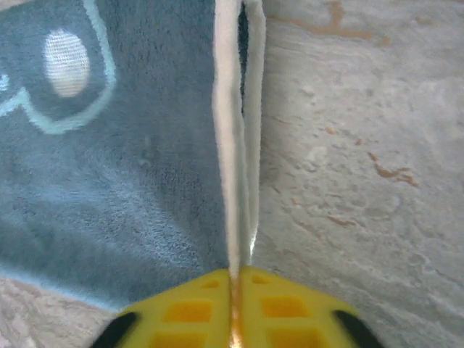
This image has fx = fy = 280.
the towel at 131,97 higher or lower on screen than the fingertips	higher
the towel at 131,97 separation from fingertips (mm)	80
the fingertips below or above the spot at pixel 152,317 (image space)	above
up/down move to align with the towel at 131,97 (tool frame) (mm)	52 up
